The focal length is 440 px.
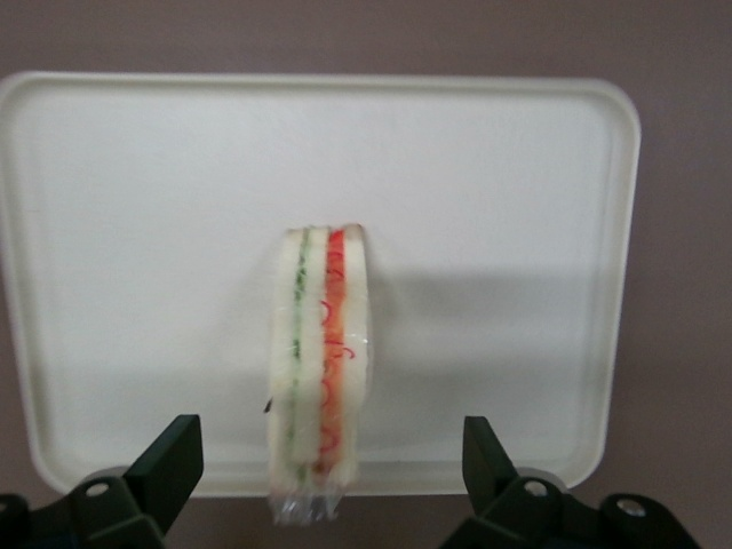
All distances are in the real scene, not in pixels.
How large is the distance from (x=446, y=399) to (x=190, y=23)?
0.280m

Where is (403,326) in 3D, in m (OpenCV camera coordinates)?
(0.022, 0.030, 0.290)

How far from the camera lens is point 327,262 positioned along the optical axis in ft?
0.851

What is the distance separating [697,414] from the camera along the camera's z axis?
309 millimetres

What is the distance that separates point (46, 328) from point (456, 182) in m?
0.276

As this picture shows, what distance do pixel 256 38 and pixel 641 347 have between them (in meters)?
0.313

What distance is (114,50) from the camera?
254 mm

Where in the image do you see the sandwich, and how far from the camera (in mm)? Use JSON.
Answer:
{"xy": [320, 364], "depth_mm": 219}

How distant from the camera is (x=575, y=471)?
0.313 metres

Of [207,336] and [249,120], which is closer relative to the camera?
[249,120]

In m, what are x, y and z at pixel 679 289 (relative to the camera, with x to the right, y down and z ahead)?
(0.206, 0.006, 0.291)

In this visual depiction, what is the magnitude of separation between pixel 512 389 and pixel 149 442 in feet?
0.818

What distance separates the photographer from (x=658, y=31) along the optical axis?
0.855ft

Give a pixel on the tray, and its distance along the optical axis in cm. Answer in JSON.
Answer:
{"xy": [137, 207], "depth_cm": 27.0}

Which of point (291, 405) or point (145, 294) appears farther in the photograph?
point (145, 294)

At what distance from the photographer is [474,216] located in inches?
10.94

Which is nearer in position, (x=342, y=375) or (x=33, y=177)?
(x=342, y=375)

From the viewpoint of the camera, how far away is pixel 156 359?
0.288 m

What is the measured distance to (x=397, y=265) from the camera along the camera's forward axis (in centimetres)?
28.2
